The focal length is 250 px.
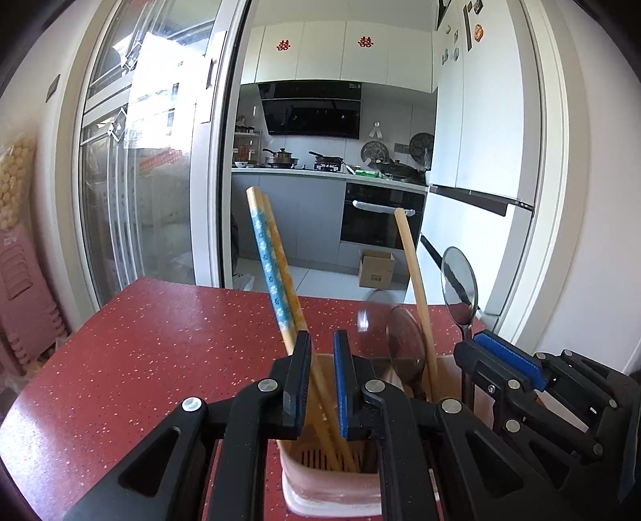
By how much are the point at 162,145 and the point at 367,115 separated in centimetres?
200.8

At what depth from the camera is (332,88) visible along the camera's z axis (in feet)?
5.216

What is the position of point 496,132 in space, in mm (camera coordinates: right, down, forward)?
(455, -374, 453)

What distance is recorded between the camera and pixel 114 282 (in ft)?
2.207

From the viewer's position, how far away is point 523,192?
383 millimetres

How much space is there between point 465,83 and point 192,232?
1.019m

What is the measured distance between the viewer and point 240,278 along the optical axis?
0.827 m

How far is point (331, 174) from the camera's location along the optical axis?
5.519 ft

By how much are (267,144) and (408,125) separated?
53.13 inches

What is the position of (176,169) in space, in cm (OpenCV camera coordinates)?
(-32.8, -23.2, 44.5)

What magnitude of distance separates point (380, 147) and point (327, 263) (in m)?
1.163

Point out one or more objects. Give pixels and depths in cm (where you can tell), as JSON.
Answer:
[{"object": "red table", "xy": [160, 341], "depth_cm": 29.8}, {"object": "plain wooden chopstick", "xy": [413, 281]}]

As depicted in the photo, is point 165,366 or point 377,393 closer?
point 377,393

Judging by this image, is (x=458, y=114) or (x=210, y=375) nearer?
(x=210, y=375)

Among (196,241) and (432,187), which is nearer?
(196,241)

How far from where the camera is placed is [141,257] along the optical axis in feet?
1.848

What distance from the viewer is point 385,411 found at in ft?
0.214

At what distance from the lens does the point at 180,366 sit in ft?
0.867
